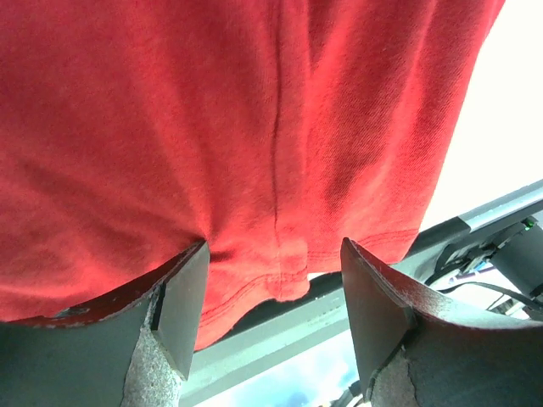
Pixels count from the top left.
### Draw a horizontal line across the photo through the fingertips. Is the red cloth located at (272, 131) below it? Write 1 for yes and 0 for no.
0

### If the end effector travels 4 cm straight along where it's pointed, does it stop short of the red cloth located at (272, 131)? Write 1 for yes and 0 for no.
0

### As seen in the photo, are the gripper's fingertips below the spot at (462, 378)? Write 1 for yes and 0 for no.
0

